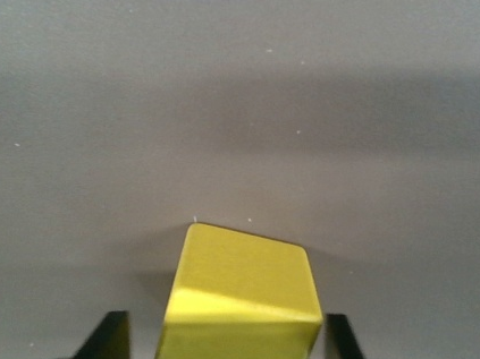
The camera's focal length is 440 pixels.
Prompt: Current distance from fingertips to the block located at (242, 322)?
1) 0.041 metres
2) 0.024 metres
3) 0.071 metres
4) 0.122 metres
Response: 2) 0.024 metres

